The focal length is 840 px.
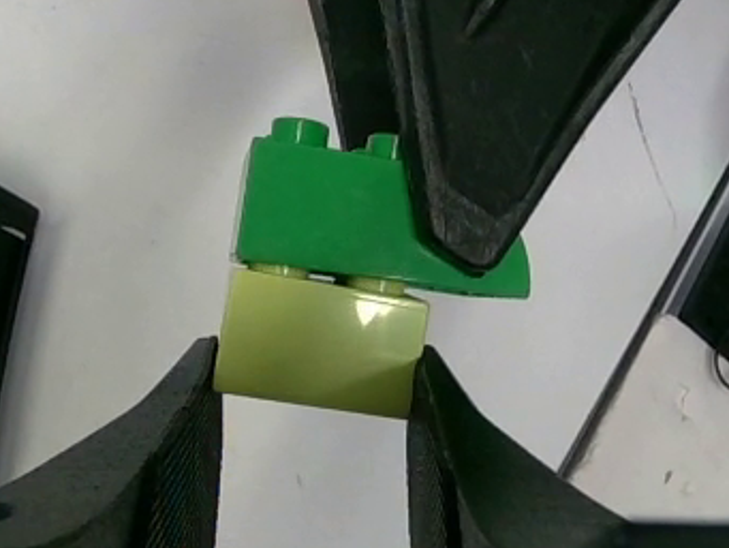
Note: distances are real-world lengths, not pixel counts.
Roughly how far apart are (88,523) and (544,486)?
1.76 inches

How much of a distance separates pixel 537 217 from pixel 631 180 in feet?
0.249

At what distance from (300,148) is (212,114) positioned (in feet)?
1.067

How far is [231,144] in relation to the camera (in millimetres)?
437

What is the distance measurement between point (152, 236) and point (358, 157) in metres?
0.299

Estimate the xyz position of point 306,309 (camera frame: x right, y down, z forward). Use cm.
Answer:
(-0.9, 0.5, 12.8)

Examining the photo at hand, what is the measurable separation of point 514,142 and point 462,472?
0.185ft

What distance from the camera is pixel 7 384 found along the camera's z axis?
14.54 inches

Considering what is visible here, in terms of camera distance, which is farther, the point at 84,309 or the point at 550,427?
the point at 550,427

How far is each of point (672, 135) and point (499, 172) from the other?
458 millimetres

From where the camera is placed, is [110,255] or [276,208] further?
[110,255]

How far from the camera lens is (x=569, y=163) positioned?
506mm

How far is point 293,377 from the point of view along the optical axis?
0.129 m

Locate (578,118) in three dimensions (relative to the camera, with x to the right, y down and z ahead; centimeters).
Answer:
(3.3, -2.4, 12.8)

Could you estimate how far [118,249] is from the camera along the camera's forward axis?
403mm

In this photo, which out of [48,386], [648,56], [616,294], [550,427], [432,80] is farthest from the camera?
[648,56]

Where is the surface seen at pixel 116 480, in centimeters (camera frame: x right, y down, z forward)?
(-2.5, 2.1, 8.6)

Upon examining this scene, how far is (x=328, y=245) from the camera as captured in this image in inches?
5.01

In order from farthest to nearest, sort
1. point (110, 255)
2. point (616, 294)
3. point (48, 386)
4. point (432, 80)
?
point (616, 294), point (110, 255), point (48, 386), point (432, 80)

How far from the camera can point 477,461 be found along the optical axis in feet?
0.305

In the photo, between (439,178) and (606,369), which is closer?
(439,178)

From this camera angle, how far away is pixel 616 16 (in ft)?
0.424

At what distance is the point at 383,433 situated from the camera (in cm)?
42.0
